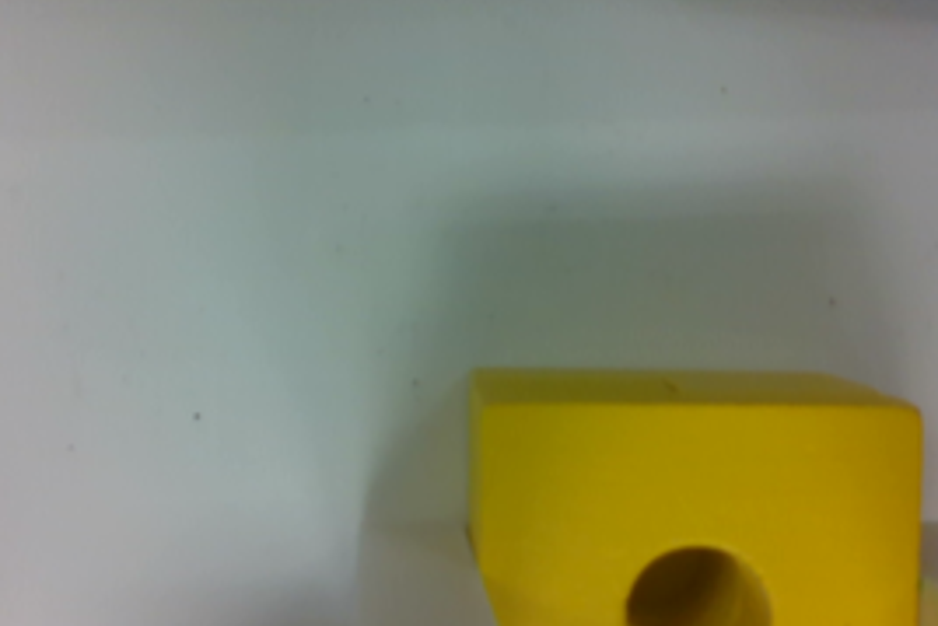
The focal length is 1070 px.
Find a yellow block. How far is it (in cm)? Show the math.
Location: (684, 529)
Edges: (474, 531), (918, 531)
Size in the image = 918 - 474 = 444 px
Physical size ≈ 5.1 cm
Distance = focal length · physical size / size in the image = 1070 · 5.1 / 444 = 12.3 cm
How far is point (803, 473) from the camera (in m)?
0.12
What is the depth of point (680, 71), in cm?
15.2
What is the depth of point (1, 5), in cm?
14.7
